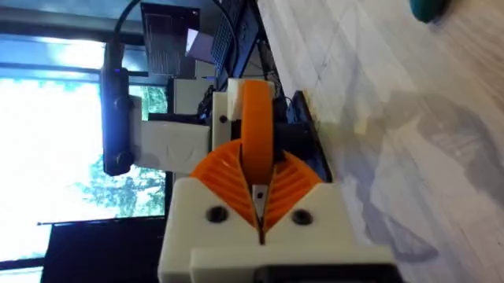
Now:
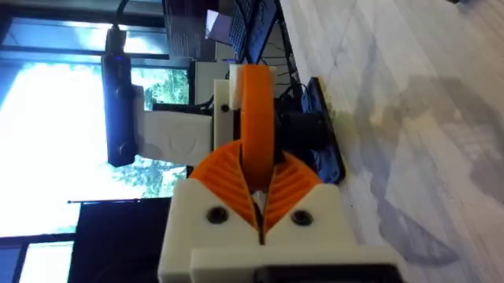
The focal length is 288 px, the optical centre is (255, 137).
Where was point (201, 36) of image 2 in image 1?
[182, 54]
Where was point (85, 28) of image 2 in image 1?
[58, 44]
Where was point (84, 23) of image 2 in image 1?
[58, 39]
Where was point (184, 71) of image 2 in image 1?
[161, 89]
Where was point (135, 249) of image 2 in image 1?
[110, 272]
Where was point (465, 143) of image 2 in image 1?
[442, 146]
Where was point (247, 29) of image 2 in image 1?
[229, 47]
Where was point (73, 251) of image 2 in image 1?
[42, 277]
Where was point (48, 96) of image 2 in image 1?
[16, 113]
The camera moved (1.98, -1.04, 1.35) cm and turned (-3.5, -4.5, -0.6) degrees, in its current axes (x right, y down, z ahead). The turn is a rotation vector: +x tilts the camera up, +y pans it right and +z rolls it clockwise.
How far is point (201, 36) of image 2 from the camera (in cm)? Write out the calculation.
Same point in image 1: (182, 54)
Lens distortion: small
Without the rotation = (182, 54) rotated by (3.5, 4.5, 0.6) degrees = (205, 35)
Disparity in x = 205 - 201 = 4 px, too small to triangulate
Depth by eye ≈ 200.4 cm
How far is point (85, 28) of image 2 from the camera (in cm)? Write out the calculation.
Same point in image 1: (58, 44)
Lens distortion: small
Without the rotation = (58, 44) rotated by (3.5, 4.5, 0.6) degrees = (87, 27)
Disparity in x = 87 - 85 = 2 px, too small to triangulate
Depth by eye ≈ 279.4 cm
